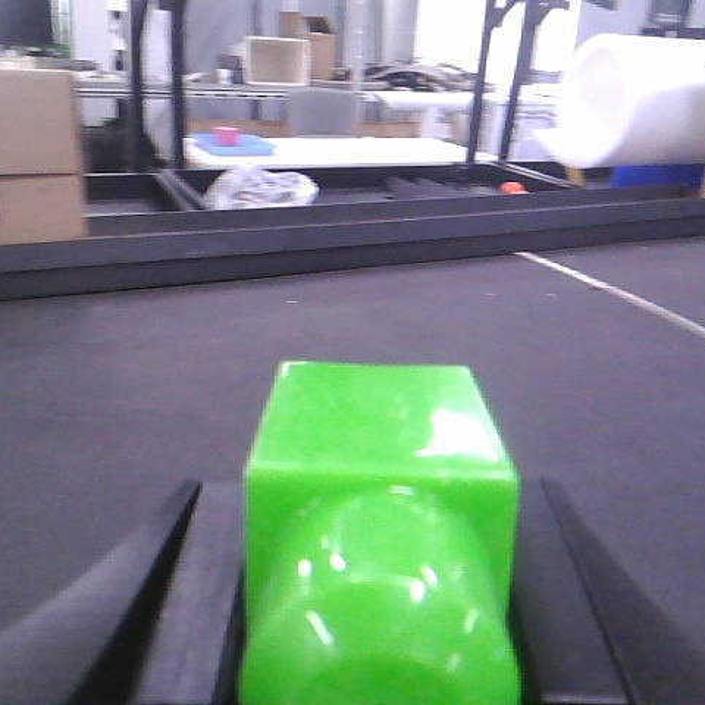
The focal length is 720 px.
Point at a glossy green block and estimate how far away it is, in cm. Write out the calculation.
Position in the image: (382, 478)
Edge pixels: (247, 533), (513, 533)
Size in the image = 513 - 247 = 266 px
Real size ≈ 3.5 cm
Depth = focal length * real size / size in the image = 720 * 3.5 / 266 = 9.5 cm
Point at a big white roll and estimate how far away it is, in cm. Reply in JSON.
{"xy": [660, 116], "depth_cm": 158.5}
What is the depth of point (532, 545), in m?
0.105
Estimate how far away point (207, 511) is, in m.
0.116
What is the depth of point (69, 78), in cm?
89.7
